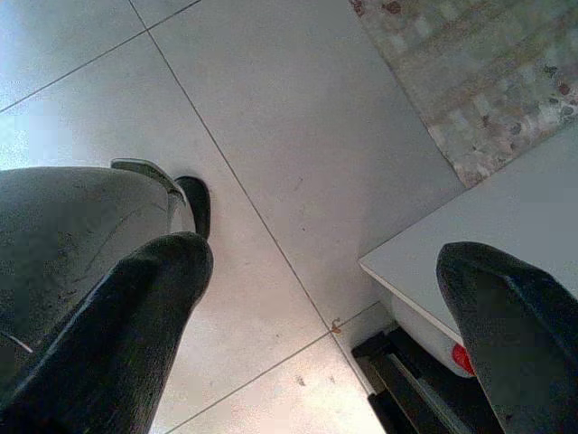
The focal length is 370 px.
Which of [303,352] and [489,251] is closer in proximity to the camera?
[489,251]

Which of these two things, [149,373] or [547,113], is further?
[547,113]

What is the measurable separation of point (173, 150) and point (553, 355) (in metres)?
0.582

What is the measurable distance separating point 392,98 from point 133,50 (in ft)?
1.381

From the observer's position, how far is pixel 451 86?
623 millimetres

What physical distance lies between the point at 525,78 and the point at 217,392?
0.773m

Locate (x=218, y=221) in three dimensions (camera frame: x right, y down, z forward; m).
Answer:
(-0.117, 0.014, 0.603)

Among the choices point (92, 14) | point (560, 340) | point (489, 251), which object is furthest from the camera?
point (92, 14)

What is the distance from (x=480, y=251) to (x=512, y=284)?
1.8cm

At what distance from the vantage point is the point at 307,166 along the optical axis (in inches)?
23.98

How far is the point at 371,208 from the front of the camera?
0.631m

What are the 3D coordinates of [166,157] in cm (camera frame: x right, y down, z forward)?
(-19.6, -8.9, 58.2)

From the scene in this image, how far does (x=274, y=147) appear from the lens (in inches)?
23.59

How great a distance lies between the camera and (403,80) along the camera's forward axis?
61.2 centimetres

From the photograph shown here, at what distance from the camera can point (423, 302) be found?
0.431 metres

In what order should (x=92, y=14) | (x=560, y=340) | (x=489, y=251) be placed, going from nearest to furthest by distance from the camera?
(x=560, y=340) < (x=489, y=251) < (x=92, y=14)

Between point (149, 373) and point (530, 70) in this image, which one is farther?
point (530, 70)

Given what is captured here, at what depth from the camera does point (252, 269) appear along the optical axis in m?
0.620

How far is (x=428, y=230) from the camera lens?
1.938ft

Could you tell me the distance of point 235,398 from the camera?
650 mm

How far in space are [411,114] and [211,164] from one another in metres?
0.346

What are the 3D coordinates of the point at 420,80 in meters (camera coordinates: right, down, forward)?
(0.222, -0.226, 0.615)

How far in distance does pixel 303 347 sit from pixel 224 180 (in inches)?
12.83
